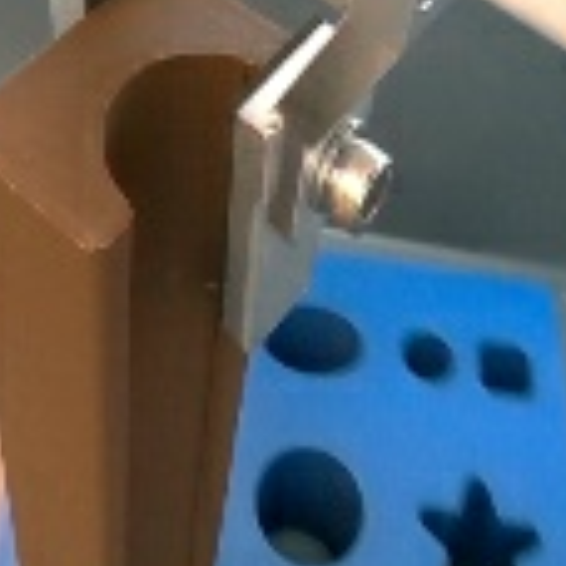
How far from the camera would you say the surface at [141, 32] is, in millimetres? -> About 128mm from the camera.
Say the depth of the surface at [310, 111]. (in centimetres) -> The surface at [310, 111] sits about 11.6cm away.
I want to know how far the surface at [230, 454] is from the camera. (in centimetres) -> About 17.4cm from the camera.
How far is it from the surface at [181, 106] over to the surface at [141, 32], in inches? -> That's roughly 0.4in.
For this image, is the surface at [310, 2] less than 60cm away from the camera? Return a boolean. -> True
